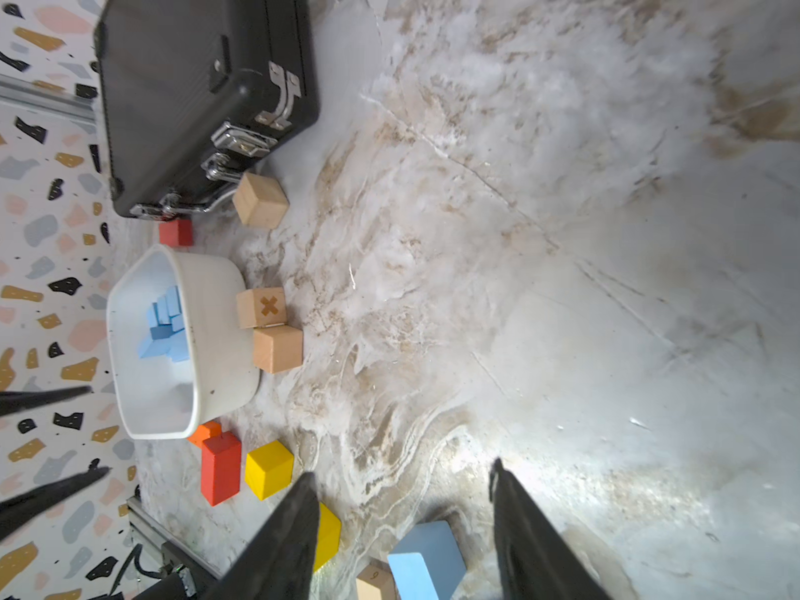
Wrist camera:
Would lining up on the white bin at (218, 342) mean heading right? True or false?
Answer: false
Would lining up on the blue block mean heading right? True or false?
Answer: true
Would lining up on the yellow cube mean heading right? True or false?
Answer: false
tcp to the yellow cube along the approach axis, how far
Answer: 5.3 in
How far does the hand need to go straight ahead to be even with the white bin?
Answer: 7.1 in
Going 5 in along the direction the fingers point: short of the blue block still? True or false?
Answer: false
